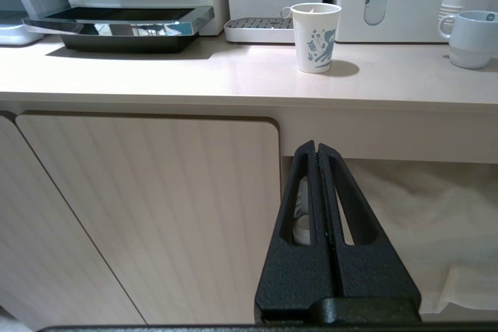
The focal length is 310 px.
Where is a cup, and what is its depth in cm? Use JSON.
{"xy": [475, 37], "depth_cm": 46.8}
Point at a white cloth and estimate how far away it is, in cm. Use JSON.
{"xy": [485, 222], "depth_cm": 68.2}
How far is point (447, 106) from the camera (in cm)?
41.3
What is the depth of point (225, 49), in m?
0.58
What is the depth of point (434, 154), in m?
0.47
